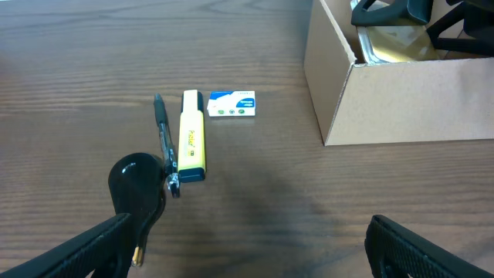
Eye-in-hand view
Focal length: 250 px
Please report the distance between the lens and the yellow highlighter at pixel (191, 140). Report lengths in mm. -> roughly 249 mm
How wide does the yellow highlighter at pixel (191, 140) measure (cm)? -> roughly 2.5 cm
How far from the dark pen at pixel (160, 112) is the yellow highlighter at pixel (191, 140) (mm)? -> roughly 62 mm
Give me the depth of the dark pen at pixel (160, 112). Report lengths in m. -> roughly 0.282 m
